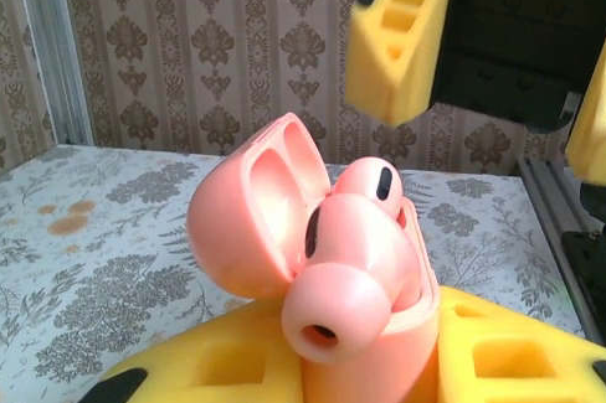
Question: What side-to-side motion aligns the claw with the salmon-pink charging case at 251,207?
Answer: left: 0.6 in

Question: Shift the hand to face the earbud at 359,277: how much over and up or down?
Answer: left: 0.1 in, up: 1.2 in

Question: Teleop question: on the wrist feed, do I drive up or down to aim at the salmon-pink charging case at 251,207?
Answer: up

